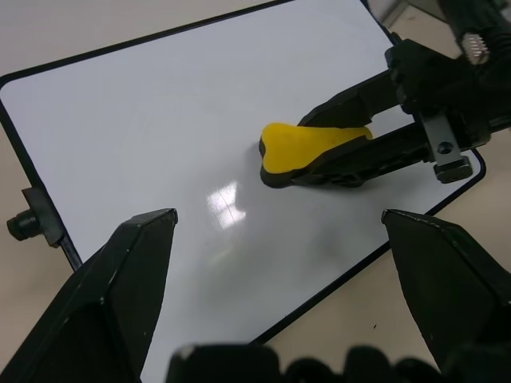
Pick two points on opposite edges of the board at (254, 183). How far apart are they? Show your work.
True size ≈ 17.9 cm
Edges: (176, 33), (313, 295)
Size in the image = sqrt((313 - 176)^2 + (295 - 33)^2) = 296 px
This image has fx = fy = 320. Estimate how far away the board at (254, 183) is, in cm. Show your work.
Distance = focal length * true size / size in the image = 320 * 17.9 / 296 = 19.4 cm
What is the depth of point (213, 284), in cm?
15.6
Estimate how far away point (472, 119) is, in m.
0.136
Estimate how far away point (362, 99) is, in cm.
17.4
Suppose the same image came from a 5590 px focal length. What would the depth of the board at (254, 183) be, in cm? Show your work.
Distance = focal length * true size / size in the image = 5590 * 17.9 / 296 = 338.0 cm
